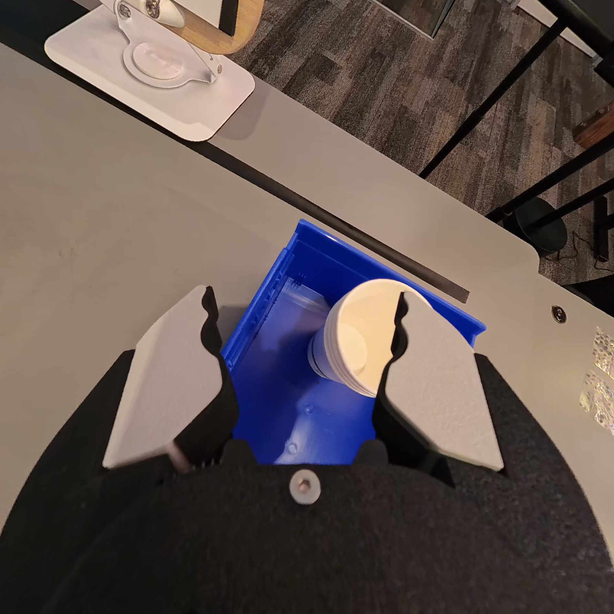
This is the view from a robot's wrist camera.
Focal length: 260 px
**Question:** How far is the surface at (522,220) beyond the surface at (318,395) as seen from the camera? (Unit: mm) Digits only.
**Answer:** 1180

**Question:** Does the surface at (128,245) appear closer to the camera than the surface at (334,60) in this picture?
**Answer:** yes

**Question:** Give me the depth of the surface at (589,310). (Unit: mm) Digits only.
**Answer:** 509

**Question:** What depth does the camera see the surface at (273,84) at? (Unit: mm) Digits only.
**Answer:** 1386

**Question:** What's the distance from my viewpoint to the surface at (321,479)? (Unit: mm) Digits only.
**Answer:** 50

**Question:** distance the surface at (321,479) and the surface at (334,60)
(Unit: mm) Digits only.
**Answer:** 2148

